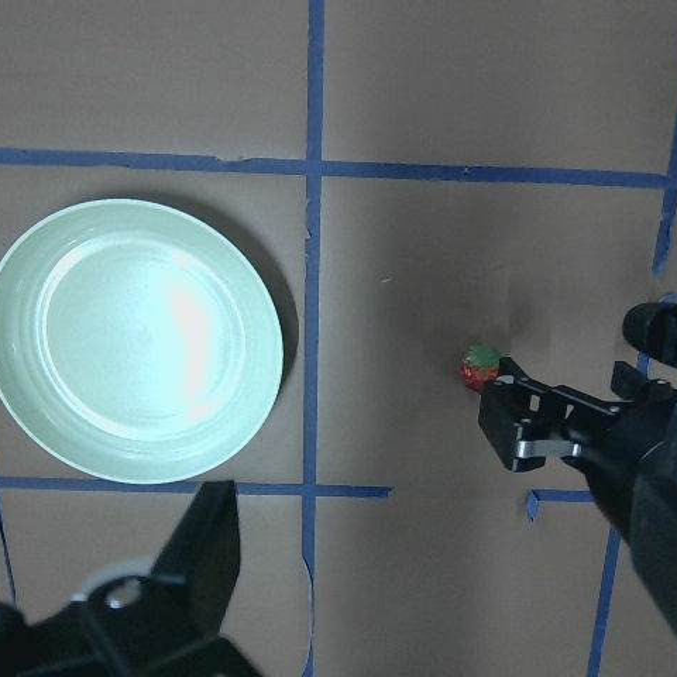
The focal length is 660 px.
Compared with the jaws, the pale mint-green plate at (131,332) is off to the left.
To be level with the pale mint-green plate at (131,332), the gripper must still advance 0.29 meters.
